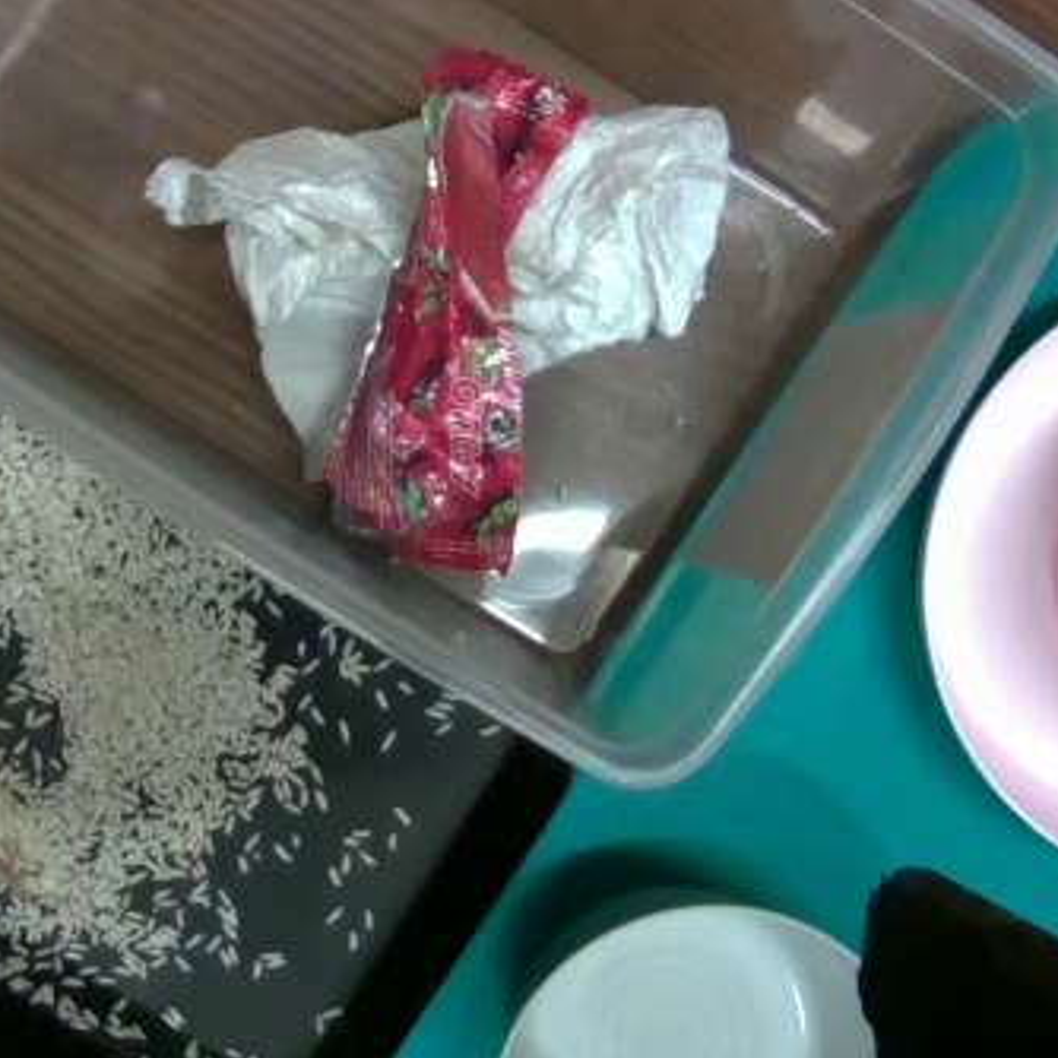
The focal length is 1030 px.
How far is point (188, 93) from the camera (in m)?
0.317
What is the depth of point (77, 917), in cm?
32.4
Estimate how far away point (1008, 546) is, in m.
0.313
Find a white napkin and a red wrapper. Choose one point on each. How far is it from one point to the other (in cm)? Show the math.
White napkin: at (315, 194), depth ~ 26.1 cm
Red wrapper: at (426, 448), depth ~ 26.8 cm
Offset in the image plane ~ 7.0 cm
Depth offset = 26.8 - 26.1 = 0.7 cm
Straight-line distance = sqrt(offset in the image plane**2 + depth offset**2) = sqrt(7.0**2 + 0.7**2) = 7.0 cm
